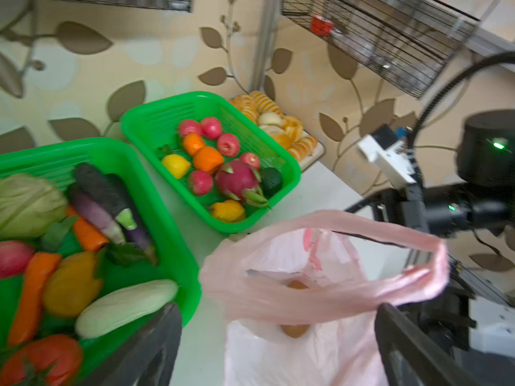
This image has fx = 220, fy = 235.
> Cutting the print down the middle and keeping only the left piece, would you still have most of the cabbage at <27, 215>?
Yes.
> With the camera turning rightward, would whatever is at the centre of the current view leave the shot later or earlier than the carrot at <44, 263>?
Later.
